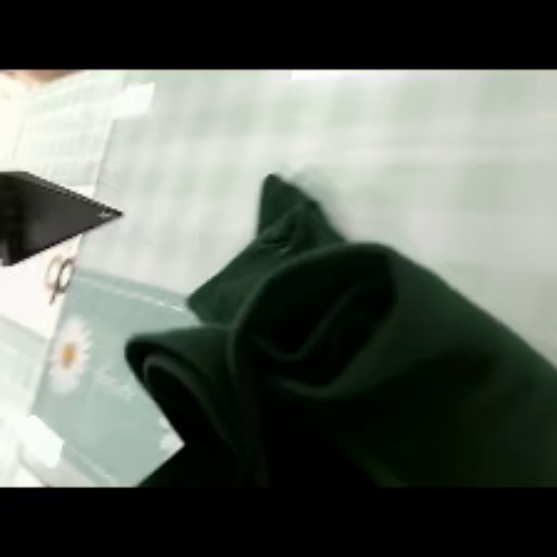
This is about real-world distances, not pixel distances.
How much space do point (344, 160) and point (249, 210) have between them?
0.123 metres

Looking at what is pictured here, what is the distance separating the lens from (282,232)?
1.829 ft

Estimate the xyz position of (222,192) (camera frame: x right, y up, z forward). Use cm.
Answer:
(-2.2, 13.5, 65.7)

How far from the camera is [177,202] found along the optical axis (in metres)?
0.716

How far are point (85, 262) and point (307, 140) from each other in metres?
0.420

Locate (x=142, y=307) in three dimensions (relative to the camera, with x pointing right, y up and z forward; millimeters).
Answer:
(-125, 3, 719)

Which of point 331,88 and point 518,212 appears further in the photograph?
point 331,88

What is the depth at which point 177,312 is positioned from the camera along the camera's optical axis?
66.4 cm

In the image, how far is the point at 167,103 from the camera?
78.7cm

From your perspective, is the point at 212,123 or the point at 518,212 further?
the point at 212,123

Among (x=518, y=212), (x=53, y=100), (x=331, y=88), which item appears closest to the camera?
(x=518, y=212)

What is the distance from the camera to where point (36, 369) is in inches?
35.15

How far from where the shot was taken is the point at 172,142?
75.5 centimetres

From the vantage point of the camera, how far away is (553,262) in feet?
1.260

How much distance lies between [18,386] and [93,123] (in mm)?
450

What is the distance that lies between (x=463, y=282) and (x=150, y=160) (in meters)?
0.499

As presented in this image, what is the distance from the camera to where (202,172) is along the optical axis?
0.694 m

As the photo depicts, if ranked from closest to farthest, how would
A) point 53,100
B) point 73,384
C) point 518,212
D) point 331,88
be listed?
point 518,212 → point 331,88 → point 73,384 → point 53,100

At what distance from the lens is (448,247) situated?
0.440 metres

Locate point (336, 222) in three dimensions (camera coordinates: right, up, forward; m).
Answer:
(0.088, 0.080, 0.526)

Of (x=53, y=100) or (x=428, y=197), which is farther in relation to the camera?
(x=53, y=100)

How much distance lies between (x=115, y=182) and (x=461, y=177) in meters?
0.542
